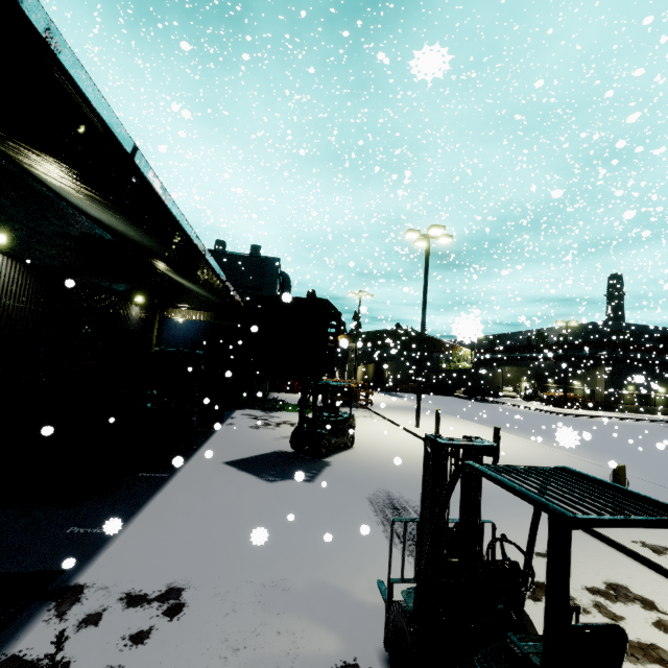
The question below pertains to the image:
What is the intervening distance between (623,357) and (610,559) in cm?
4490

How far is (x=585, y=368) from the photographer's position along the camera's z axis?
43.0 meters

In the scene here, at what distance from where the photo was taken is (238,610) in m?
3.74

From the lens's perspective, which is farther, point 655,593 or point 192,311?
point 192,311

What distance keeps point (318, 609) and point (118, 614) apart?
2147mm

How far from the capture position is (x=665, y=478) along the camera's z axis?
38.2 ft

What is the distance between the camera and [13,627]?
3268 mm

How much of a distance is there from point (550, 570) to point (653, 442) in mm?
26352

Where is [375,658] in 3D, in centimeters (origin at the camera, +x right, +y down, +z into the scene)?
(40, 317, 327)

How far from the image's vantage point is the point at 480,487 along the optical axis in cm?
338

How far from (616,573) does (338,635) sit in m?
4.63

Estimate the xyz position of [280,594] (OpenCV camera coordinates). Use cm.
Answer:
(-65, 315, 404)

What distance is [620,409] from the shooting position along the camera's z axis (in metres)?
40.2

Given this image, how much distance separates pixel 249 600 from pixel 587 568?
5139 millimetres

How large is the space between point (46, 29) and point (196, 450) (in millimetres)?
9403

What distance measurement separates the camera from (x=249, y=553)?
191 inches

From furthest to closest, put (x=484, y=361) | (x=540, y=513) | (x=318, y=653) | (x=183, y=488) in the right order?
(x=484, y=361) → (x=183, y=488) → (x=318, y=653) → (x=540, y=513)

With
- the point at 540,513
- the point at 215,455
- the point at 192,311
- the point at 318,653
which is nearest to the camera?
the point at 540,513

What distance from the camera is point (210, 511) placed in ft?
19.9

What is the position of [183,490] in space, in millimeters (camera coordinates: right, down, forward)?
(-3127, 3236, 6926)

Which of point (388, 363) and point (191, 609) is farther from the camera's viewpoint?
point (388, 363)

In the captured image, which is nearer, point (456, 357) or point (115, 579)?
point (115, 579)

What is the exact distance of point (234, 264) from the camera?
77.5ft
